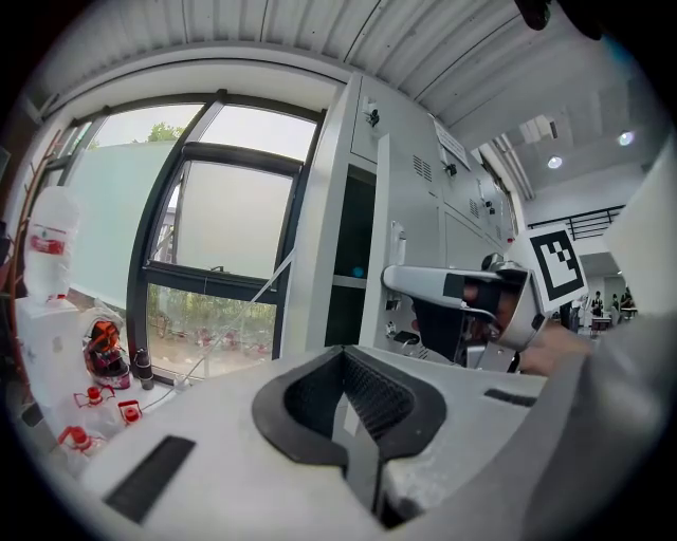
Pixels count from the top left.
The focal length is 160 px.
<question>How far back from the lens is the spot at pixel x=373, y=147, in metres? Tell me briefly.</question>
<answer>Approximately 0.301m.</answer>
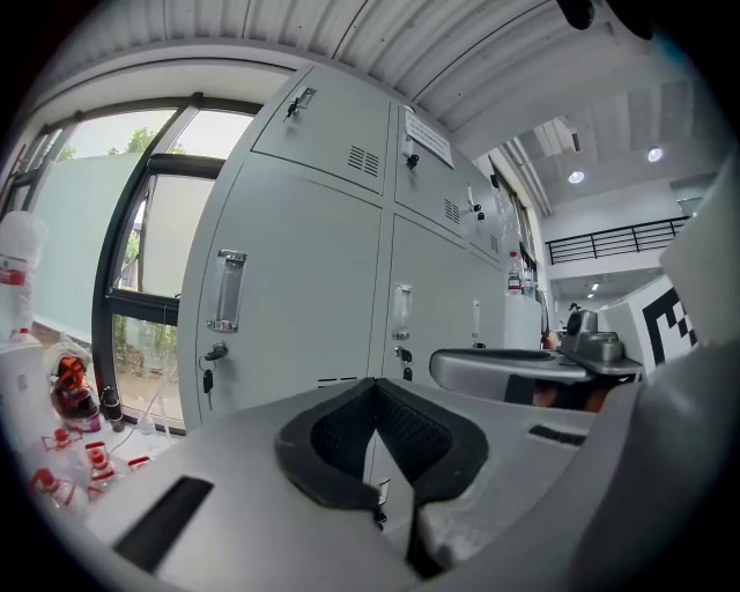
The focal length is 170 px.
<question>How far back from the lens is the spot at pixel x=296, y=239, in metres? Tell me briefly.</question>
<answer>Approximately 0.244m.</answer>
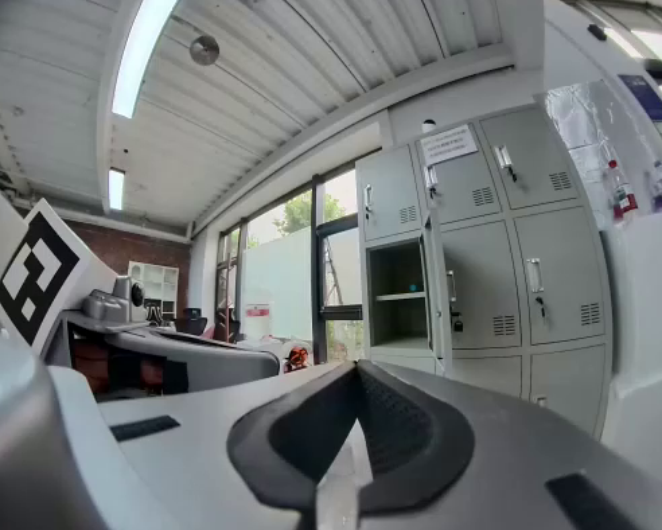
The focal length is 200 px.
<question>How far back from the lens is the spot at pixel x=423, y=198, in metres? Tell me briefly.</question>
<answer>Approximately 0.720m.</answer>
